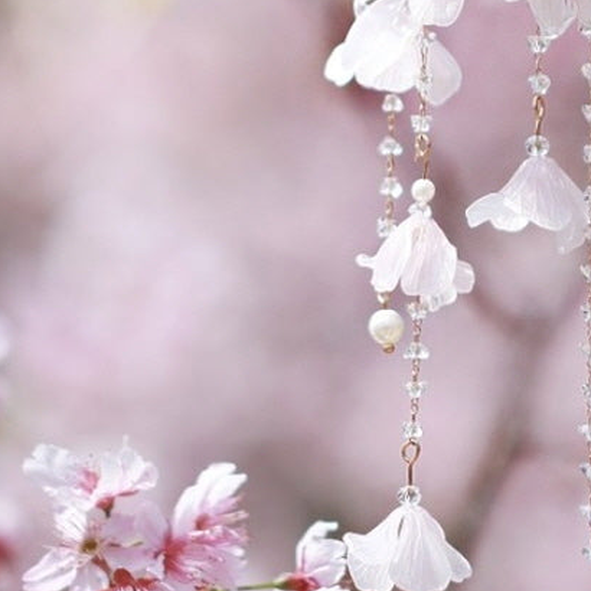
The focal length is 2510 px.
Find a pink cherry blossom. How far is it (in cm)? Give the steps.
Location: (208, 531)
Opposite edges: (195, 585), (222, 463)
Apparent size = √((222 - 195)² + (585 - 463)²) = 125 px
Actual size ≈ 2.1 cm
Depth = focal length · actual size / apparent size = 2510 · 2.1 / 125 = 42.2 cm
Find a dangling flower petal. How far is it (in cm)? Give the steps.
Location: (404, 554)
Opposite edges: (346, 552), (464, 557)
Apparent size = √((464 - 346)² + (557 - 552)²) = 118 px
Actual size ≈ 1.9 cm
Depth = focal length · actual size / apparent size = 2510 · 1.9 / 118 = 40.4 cm
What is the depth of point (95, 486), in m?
0.422
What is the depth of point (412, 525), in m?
0.402
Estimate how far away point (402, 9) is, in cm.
40.1
